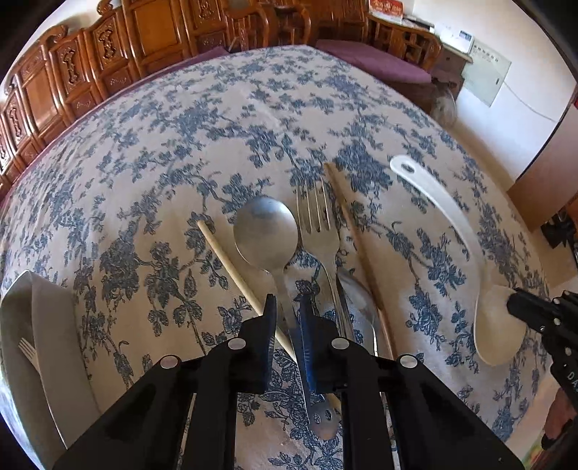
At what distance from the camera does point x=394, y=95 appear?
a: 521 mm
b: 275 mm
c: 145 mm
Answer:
b
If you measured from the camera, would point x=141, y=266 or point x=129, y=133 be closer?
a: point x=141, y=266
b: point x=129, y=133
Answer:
a
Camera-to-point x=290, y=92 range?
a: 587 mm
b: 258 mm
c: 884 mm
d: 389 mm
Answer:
b
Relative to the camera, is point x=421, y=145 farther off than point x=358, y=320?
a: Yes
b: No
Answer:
a
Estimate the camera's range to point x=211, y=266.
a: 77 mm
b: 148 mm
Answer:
b
